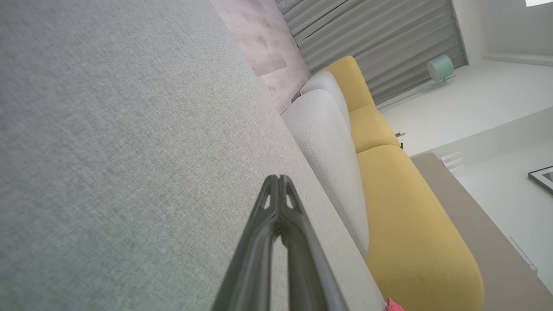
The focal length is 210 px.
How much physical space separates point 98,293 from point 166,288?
33 millimetres

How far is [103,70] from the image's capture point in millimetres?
131

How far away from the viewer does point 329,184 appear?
26.36 inches

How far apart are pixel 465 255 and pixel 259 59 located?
61.28 inches

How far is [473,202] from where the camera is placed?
113.7 centimetres

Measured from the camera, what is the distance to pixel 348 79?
2.588 meters

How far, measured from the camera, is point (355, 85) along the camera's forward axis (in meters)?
2.573

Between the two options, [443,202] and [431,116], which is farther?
[431,116]

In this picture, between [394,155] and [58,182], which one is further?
[394,155]

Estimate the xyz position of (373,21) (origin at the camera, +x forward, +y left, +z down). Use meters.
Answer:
(2.835, -1.340, -1.976)

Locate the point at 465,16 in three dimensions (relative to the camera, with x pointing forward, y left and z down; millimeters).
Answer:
(2554, -2435, -1917)

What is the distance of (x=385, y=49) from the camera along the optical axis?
295.4 cm

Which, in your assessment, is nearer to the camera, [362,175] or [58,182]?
[58,182]

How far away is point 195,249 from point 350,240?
40.3cm

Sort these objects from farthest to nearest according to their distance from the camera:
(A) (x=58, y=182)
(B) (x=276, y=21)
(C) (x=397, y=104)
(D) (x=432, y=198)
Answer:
(C) (x=397, y=104) → (B) (x=276, y=21) → (D) (x=432, y=198) → (A) (x=58, y=182)

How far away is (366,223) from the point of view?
84.3cm

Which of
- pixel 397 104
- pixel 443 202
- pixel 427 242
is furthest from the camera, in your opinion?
pixel 397 104

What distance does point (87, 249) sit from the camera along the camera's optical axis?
9.6cm

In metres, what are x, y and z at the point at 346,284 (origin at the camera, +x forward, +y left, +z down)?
(0.325, -0.109, 0.188)

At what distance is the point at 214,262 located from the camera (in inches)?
5.82

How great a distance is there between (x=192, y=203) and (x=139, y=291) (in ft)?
0.195

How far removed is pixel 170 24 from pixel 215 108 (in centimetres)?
9.6

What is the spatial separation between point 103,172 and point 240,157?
11.9 cm
